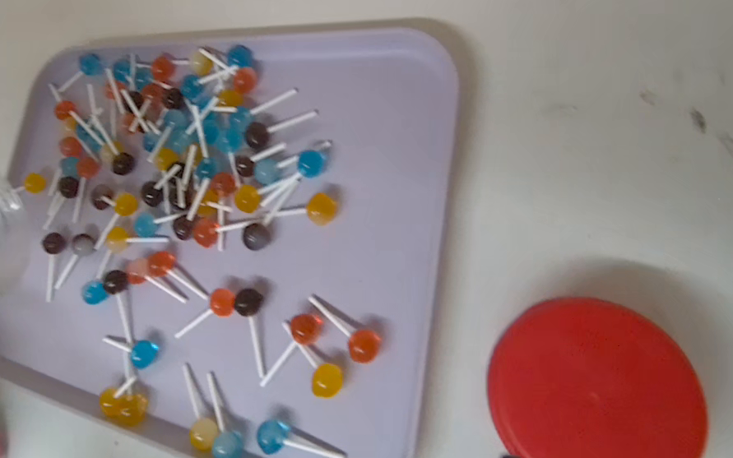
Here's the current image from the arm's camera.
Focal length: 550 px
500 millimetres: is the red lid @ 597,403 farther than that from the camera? no
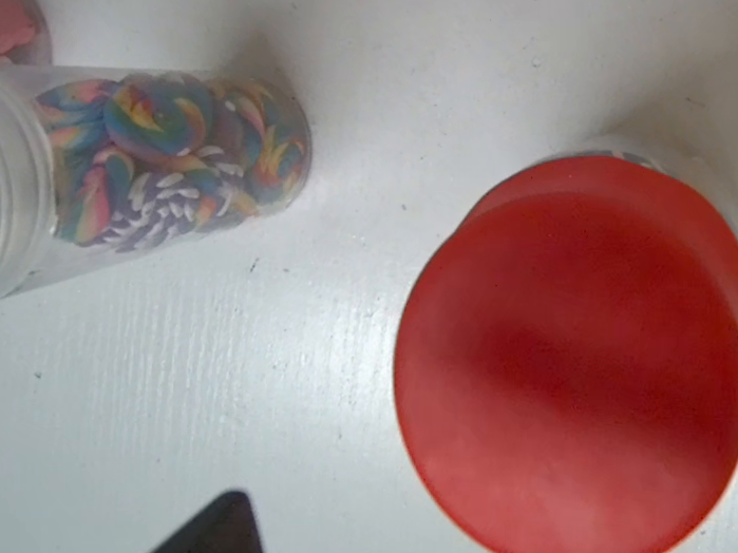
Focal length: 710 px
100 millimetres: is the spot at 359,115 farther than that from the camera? yes
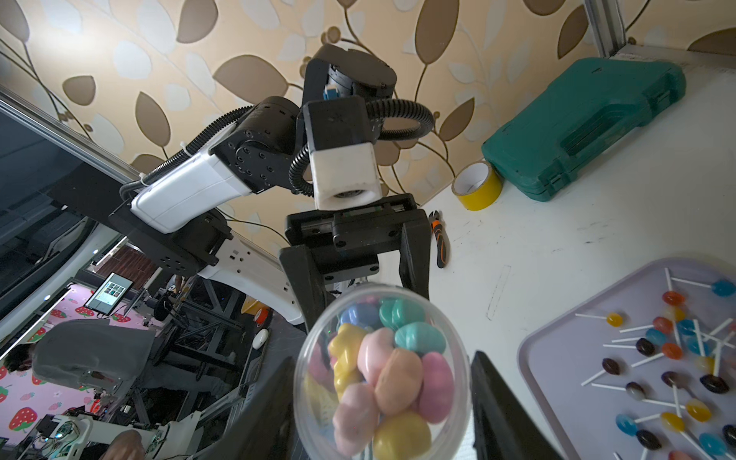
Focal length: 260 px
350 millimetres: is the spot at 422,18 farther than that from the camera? yes
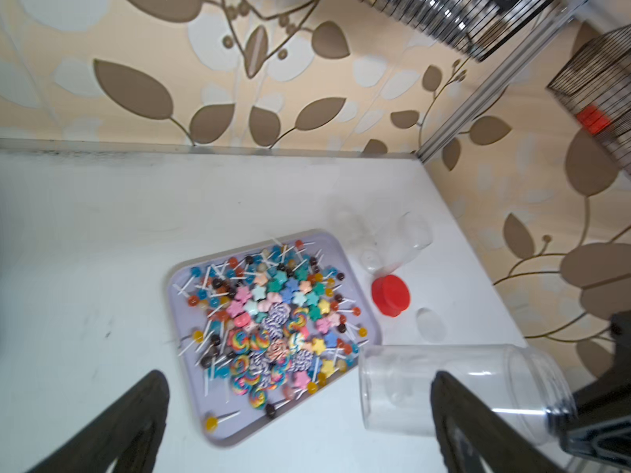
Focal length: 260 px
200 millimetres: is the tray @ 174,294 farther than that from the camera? yes
